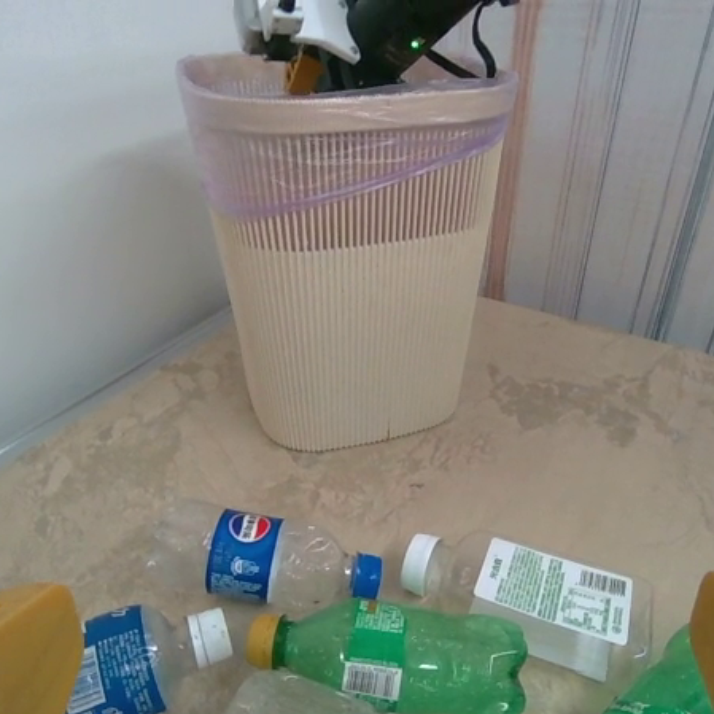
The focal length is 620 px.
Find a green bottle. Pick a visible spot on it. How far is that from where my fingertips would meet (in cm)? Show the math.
Where the fingertips would meet: pixel (378, 603), depth: about 9.4 cm
Green bottle: pixel (414, 660), depth: about 33.5 cm
Ahead = object depth - fingertip depth = 33.5 - 9.4 = 24.1 cm
Right of the fingertips: about 2.1 cm
Down from the fingertips: about 11.9 cm
Straight-line distance = sqrt(ahead^2 + right^2 + down^2) = sqrt(24.1^2 + 2.1^2 + 11.9^2) = 27.0 cm
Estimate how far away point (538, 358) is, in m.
0.698
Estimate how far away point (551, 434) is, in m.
0.586
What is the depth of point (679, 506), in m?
0.508
